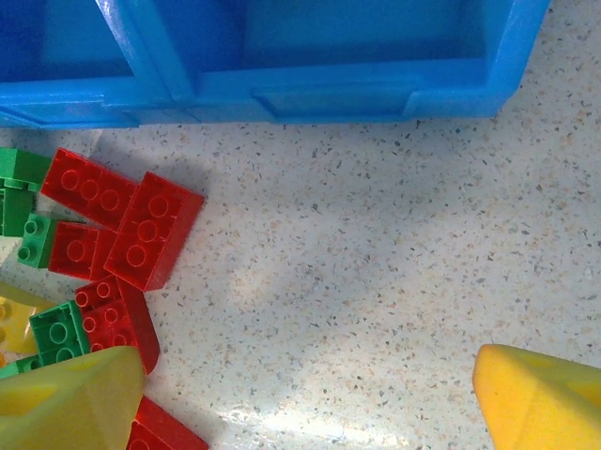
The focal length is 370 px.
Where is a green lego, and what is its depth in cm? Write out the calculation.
Position in the image: (40, 227)
Edges: (31, 265), (43, 216)
Span in the image = √((43 - 31)² + (265 - 216)²) = 50 px
True span ≈ 3.0 cm
Depth = focal length · true span / span in the image = 370 · 3.0 / 50 = 22.2 cm
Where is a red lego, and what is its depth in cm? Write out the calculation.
Position in the image: (161, 213)
Edges: (129, 282), (174, 184)
Span in the image = √((174 - 129)² + (282 - 184)²) = 108 px
True span ≈ 6.3 cm
Depth = focal length · true span / span in the image = 370 · 6.3 / 108 = 21.6 cm
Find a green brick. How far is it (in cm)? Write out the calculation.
Position in the image: (23, 169)
Edges: (16, 188), (26, 151)
Span in the image = √((26 - 16)² + (188 - 151)²) = 38 px
True span ≈ 2.4 cm
Depth = focal length · true span / span in the image = 370 · 2.4 / 38 = 23.4 cm
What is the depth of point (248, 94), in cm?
17.0
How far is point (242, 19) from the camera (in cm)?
22.4
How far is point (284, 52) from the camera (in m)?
0.22
